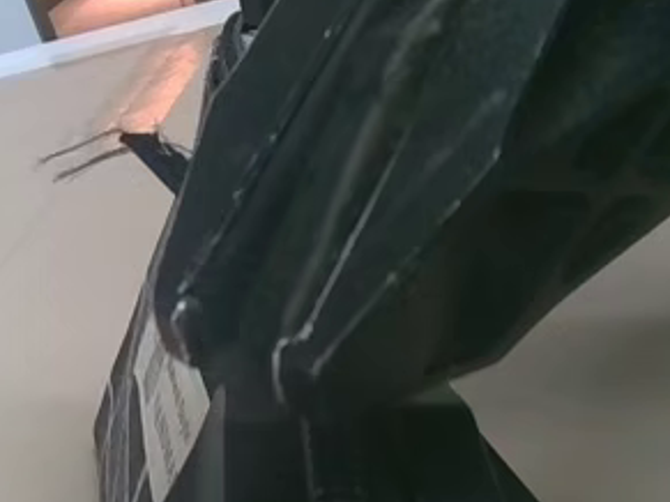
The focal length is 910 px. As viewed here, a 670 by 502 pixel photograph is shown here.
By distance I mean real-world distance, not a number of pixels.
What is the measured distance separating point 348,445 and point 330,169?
0.02 m

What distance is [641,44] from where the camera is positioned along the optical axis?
2.91 inches

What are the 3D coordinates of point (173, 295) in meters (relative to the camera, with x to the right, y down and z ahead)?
(-0.012, 0.003, 0.070)

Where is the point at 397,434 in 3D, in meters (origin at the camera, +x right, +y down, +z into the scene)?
(0.005, 0.014, 0.071)

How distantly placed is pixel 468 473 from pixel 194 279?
25 mm

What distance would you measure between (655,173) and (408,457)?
3.1cm

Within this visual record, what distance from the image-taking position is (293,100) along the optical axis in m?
0.07

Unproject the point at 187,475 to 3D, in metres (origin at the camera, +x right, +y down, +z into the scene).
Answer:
(-0.011, 0.017, 0.069)

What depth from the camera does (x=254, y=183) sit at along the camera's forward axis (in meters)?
0.07

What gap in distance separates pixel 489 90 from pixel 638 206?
1.9 centimetres

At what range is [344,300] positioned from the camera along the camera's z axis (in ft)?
0.21

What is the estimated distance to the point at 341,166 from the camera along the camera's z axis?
6.8cm

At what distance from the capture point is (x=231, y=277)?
0.07 meters

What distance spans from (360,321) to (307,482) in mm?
13

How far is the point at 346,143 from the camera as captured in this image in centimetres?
6.9

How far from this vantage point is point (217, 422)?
7.0 centimetres

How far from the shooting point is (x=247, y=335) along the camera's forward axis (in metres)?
0.07
